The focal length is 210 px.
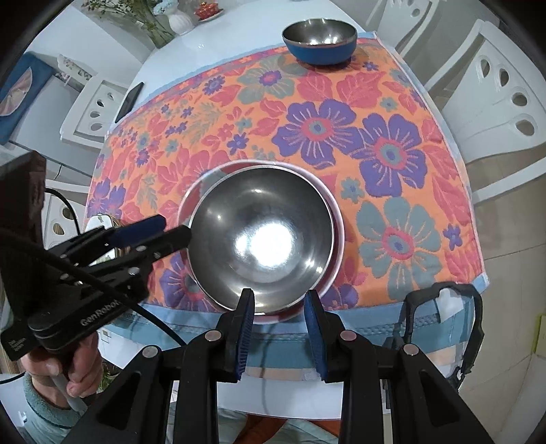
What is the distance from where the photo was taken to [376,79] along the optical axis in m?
0.218

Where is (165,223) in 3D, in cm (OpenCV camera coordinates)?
(-10.7, -1.9, 18.5)

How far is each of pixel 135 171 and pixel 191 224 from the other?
28.5 centimetres

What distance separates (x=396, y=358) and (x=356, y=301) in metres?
0.135

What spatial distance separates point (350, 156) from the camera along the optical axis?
0.216m

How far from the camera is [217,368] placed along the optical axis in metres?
0.065

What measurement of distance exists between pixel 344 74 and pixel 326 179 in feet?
0.645

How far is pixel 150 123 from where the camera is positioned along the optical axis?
0.344 metres

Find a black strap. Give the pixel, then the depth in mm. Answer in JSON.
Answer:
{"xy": [443, 321], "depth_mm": 162}

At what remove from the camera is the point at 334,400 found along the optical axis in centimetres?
18.9

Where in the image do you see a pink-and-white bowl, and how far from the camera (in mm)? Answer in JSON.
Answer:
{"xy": [336, 218], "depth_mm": 150}

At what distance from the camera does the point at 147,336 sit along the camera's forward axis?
0.269 metres

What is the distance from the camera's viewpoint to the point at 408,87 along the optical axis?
0.200 meters

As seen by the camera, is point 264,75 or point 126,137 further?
point 126,137

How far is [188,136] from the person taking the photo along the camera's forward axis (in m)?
0.296

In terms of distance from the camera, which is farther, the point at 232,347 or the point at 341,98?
the point at 341,98

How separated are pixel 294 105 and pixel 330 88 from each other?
6.2 centimetres

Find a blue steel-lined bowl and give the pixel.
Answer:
[319,41]

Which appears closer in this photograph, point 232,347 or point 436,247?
point 232,347

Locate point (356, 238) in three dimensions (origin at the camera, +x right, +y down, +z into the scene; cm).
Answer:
(8.3, -0.4, 20.4)
